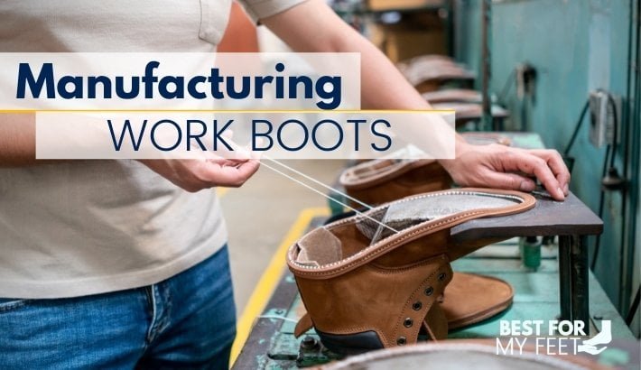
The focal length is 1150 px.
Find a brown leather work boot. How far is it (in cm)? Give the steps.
Pixel: (390, 266)
Edges: (301, 324), (527, 194)
Size in pixels = sqrt((527 - 301)^2 + (324 - 194)^2) = 261 px
Real size: about 32.0 cm
Distance from the camera = focal length * real size / size in pixels = 1150 * 32.0 / 261 = 141.0 cm
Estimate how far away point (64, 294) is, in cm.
144.9
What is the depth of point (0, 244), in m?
1.45
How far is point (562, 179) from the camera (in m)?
1.51
